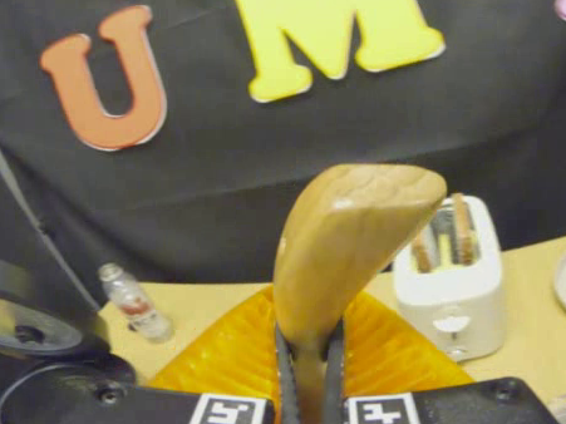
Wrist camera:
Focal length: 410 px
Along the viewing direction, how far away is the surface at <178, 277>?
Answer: Depth: 0.996m.
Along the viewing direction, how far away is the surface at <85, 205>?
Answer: Depth: 0.925m.
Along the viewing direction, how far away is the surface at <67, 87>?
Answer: Depth: 0.764m.
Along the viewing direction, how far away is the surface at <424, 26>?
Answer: Depth: 0.572m.
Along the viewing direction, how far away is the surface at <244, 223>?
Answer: Depth: 0.858m.
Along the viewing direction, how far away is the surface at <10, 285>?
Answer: Depth: 0.330m.
